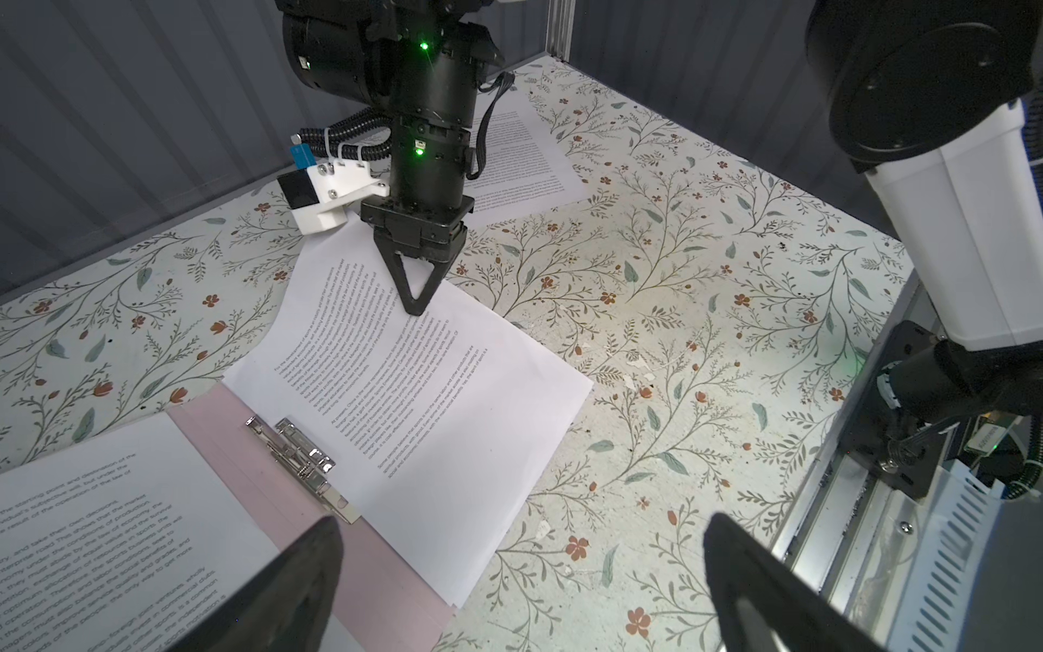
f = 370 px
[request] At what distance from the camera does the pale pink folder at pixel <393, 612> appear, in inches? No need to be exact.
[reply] 11 inches.
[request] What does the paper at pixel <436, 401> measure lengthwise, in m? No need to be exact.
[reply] close to 0.32 metres
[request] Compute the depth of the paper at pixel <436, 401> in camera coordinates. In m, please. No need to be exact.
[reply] I'd say 0.36 metres.
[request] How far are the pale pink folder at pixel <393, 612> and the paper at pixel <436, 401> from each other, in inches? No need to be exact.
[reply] Estimated: 6 inches.
